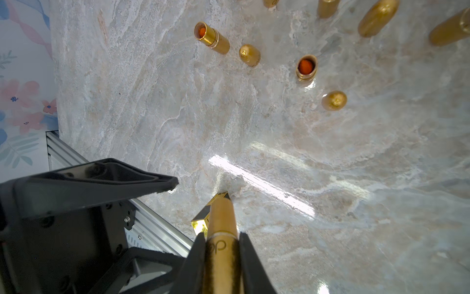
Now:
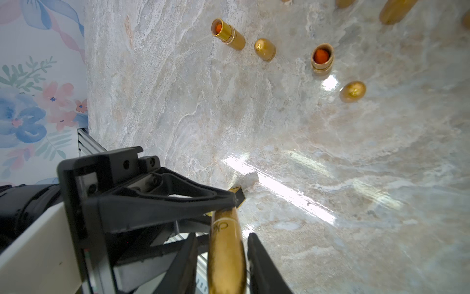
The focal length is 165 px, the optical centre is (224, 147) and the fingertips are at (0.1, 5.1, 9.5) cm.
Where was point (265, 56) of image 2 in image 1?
[250, 62]
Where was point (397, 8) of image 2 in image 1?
[375, 23]
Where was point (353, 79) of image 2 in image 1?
[334, 88]
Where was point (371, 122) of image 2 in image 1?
[350, 129]
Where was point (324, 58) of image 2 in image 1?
[309, 69]
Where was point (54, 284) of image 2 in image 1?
out of view
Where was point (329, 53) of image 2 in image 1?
[313, 64]
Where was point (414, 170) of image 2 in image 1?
[388, 174]
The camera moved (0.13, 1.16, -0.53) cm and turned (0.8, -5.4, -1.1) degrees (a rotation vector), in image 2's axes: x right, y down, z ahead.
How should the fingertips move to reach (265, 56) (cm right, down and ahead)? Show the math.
Same point in image 1: (250, 62)
Lens distortion: small
Corrected for the turn = (250, 62) rotated by (-0.8, 5.4, 1.1) degrees = (268, 64)
Parallax in y = 64 - 56 = 8 px, too small to triangulate
Estimated depth ~ 19.8 cm
Right of the camera ~ 4.9 cm
Down from the camera ~ -10.2 cm
Offset = (right, down, depth) - fingertips = (4.9, -10.2, 19.8) - (0.1, 5.1, 9.5) = (4.8, -15.3, 10.3) cm
Between the fingers? no
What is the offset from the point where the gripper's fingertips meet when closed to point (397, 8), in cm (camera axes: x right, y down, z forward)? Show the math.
Same point in image 1: (375, 23)
Lens distortion: small, but non-square pixels can throw off triangulation
Estimated depth ~ 13.5 cm
Right of the camera ~ 14.3 cm
Down from the camera ~ -10.6 cm
Offset = (right, down, depth) - fingertips = (14.3, -10.6, 13.5) - (0.1, 5.1, 9.5) = (14.2, -15.7, 4.0) cm
Between the fingers? no
